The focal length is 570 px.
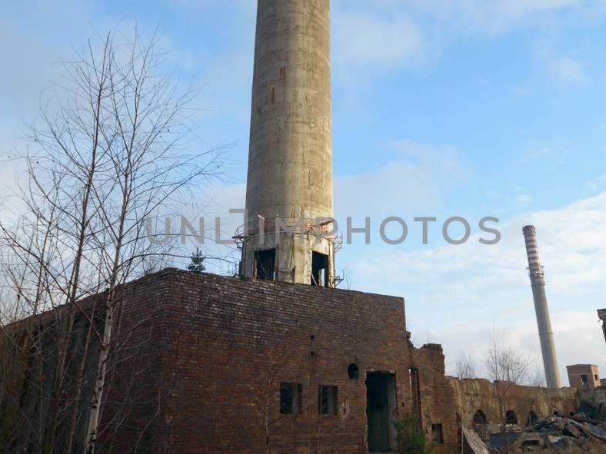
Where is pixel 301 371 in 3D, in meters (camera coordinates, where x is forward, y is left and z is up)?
(11.64, 0.04, -2.96)

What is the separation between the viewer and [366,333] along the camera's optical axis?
13235mm

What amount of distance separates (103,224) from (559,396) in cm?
2445

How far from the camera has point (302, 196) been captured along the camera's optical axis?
58.9 feet

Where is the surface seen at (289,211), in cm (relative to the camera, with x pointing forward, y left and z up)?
(1772, 42, 49)

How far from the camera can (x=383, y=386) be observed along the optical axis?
1393 centimetres

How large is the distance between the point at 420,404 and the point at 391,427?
1.07 m

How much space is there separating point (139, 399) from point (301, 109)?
11548 millimetres

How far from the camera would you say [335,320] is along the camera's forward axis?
41.7ft

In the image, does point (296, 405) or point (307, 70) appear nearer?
point (296, 405)

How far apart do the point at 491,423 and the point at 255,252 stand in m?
10.1

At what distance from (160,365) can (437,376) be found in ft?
27.4

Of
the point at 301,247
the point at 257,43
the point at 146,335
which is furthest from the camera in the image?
the point at 257,43

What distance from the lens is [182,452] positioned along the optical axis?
375 inches

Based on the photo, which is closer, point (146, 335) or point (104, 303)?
point (104, 303)

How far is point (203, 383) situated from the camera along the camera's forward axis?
10139 mm

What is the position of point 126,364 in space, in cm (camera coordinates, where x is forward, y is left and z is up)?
(1073, 331, -258)

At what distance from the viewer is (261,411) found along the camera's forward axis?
10.7m

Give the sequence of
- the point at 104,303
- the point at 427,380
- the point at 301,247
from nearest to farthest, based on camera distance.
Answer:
the point at 104,303
the point at 427,380
the point at 301,247

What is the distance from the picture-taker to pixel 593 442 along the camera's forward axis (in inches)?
712

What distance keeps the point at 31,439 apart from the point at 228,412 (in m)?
3.96

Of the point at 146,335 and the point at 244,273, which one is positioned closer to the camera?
the point at 146,335

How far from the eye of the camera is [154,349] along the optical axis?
10.1 meters
